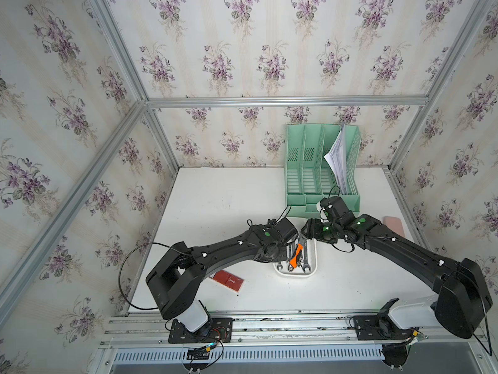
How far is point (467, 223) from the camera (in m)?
0.82
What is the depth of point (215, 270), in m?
0.49
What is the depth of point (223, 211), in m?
1.07
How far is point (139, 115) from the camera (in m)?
0.89
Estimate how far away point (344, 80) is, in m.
0.94
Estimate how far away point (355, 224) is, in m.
0.60
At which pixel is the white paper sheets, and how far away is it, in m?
(335, 155), 0.909 m
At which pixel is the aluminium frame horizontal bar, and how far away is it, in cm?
(187, 99), 97.4 cm
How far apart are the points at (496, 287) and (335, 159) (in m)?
0.65
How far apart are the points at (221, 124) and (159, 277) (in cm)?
77.8
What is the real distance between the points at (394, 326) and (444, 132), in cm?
76.5
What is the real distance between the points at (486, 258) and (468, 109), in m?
0.51
